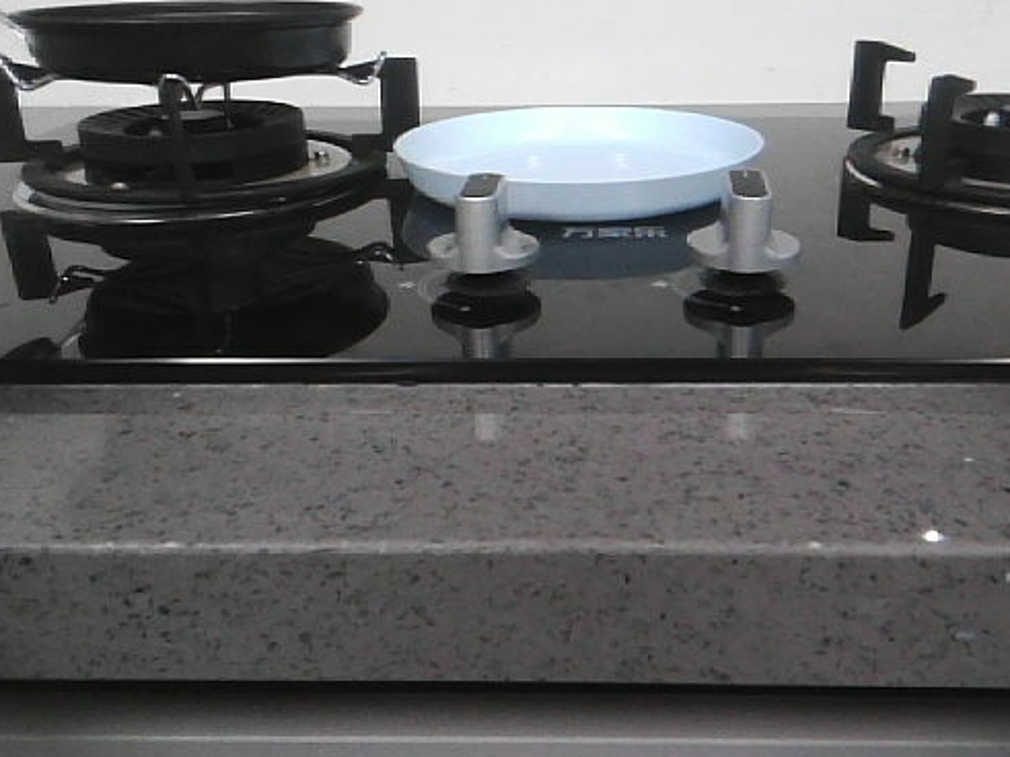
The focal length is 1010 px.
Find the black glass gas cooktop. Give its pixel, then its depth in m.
(400, 280), 0.843 m
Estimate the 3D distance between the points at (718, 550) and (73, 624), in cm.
15.6
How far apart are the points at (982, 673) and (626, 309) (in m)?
0.62
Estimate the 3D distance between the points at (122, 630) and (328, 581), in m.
0.05
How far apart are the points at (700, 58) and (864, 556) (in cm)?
60.8
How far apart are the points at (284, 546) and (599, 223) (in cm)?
24.2
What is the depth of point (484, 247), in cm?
35.1
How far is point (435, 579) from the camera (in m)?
0.24
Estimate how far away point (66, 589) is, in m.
0.24
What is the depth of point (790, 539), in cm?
23.5
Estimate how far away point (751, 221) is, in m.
0.34
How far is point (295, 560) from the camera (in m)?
0.24
